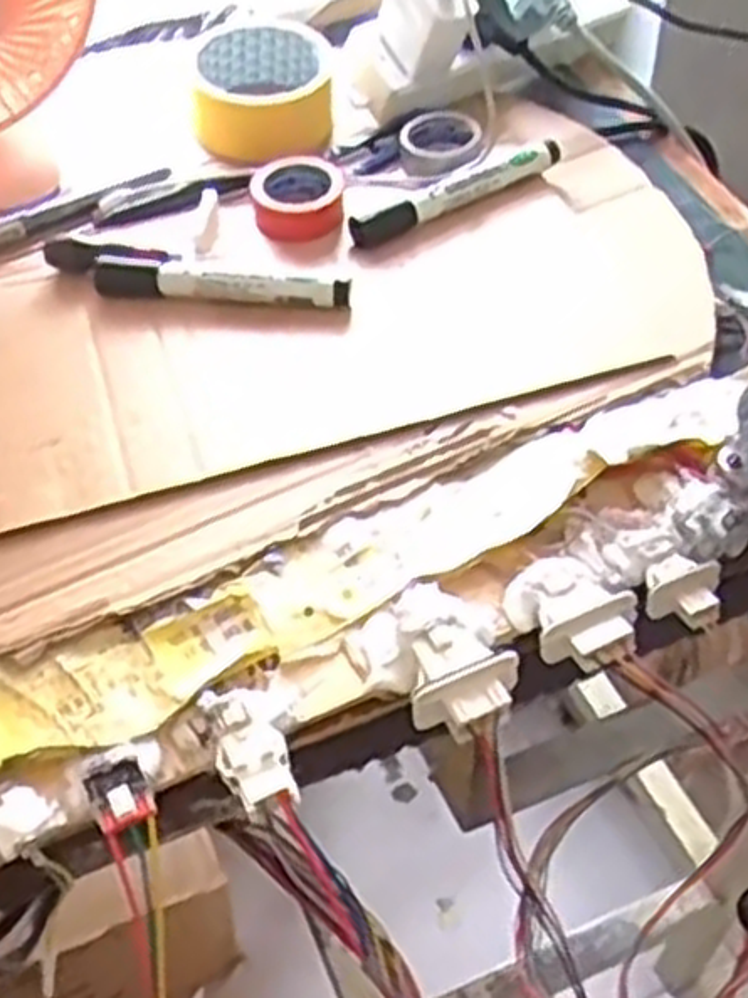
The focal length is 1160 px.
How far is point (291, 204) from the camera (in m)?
0.626
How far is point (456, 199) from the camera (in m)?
0.625
